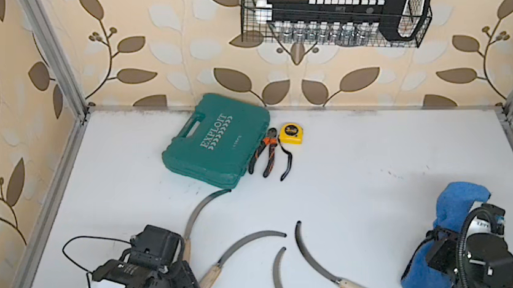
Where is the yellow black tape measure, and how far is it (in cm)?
(290, 133), 115.3 cm
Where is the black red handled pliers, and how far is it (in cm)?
(272, 141), 114.5 cm
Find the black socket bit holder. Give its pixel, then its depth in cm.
(401, 10), 85.5 cm
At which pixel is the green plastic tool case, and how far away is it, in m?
(217, 142), 1.091 m
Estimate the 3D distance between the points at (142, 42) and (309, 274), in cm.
67.6
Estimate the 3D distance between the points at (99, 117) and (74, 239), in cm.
54.8
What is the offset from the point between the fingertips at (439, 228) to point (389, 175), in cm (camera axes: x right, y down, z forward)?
-3.8, -9.2, 22.2
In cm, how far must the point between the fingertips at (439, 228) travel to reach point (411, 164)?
26.8
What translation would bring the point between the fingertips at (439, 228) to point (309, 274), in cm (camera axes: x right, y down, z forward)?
-24.4, 10.5, 6.2
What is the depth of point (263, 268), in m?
0.943
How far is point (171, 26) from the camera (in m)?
1.069
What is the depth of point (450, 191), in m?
0.854
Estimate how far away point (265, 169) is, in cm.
109.0
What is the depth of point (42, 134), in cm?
108.8
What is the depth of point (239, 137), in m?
1.101
